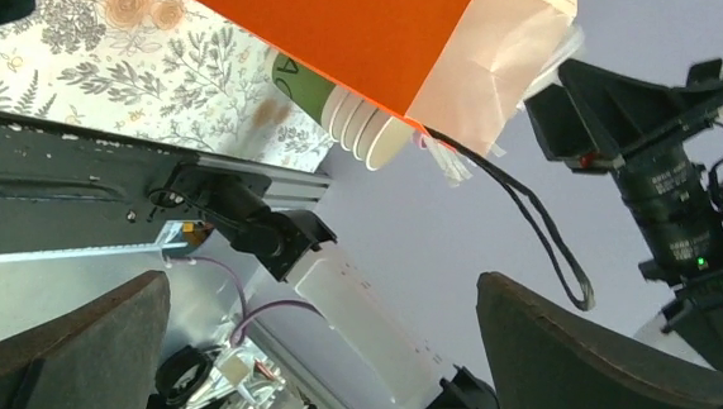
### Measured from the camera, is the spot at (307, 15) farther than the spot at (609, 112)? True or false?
false

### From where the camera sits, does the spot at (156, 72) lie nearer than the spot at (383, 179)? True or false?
true

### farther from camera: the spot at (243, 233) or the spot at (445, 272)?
the spot at (445, 272)

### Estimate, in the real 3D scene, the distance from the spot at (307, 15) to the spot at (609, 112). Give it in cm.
~32.1 cm

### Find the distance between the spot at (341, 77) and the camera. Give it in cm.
~18.6 cm

